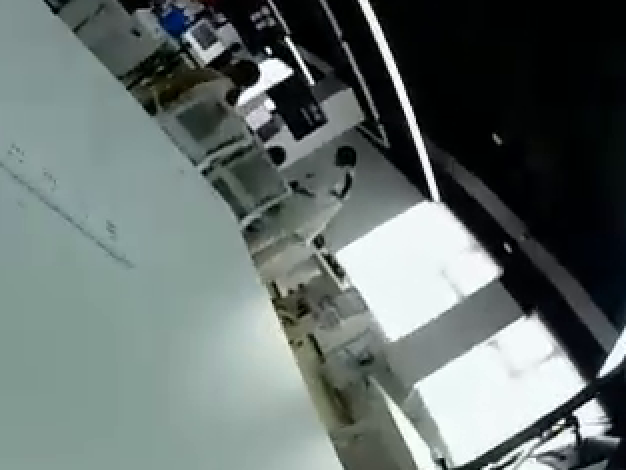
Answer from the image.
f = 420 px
Question: Along the camera's optical axis, how much farther is the surface at (x=175, y=23) than the surface at (x=215, y=165)?
Answer: 139cm

Question: distance from camera to the surface at (x=197, y=159)?
Answer: 260cm

Question: Estimate how far from the lens the surface at (x=173, y=193) is.
Answer: 70cm

Question: Depth reading at the surface at (x=469, y=281)?
Answer: 522cm

Question: How far from the camera would you say the surface at (x=441, y=421) is?
Answer: 428cm

Question: distance from camera to the surface at (x=439, y=321)?
Answer: 502cm

